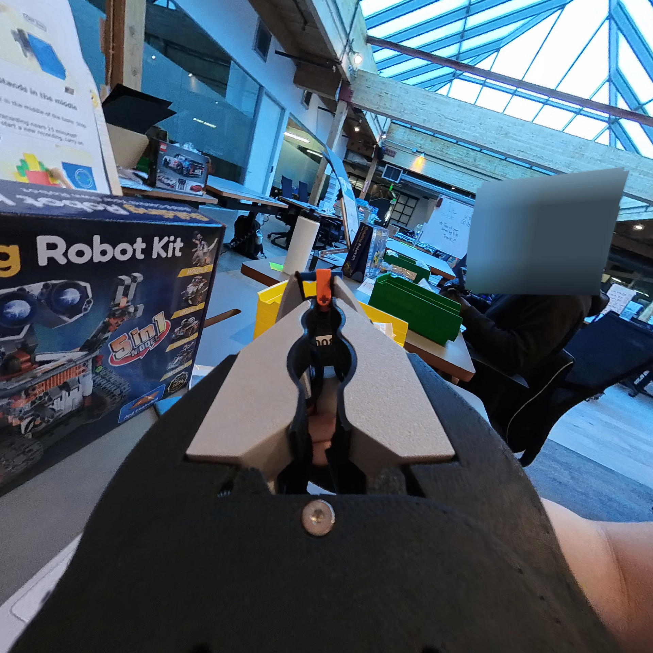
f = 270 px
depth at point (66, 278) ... 17.7 cm
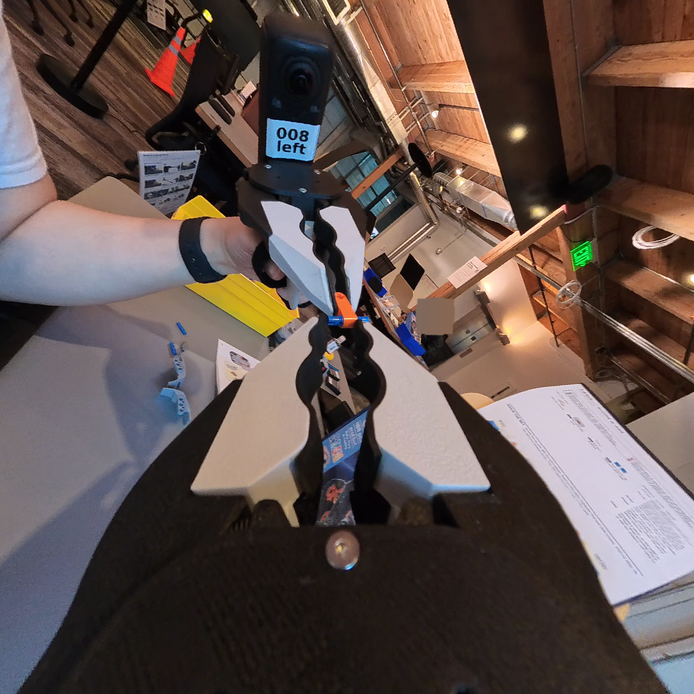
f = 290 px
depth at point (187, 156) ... 138.0 cm
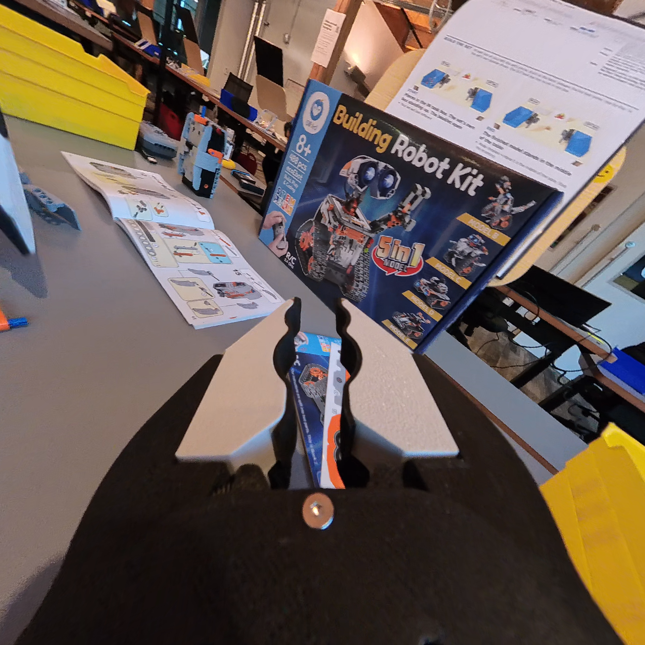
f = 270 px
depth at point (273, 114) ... 233.8 cm
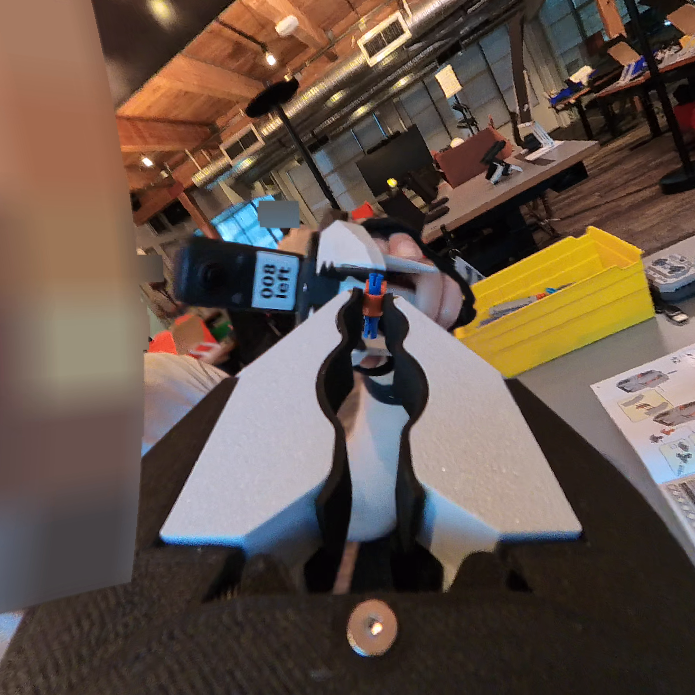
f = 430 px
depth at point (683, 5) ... 244.7 cm
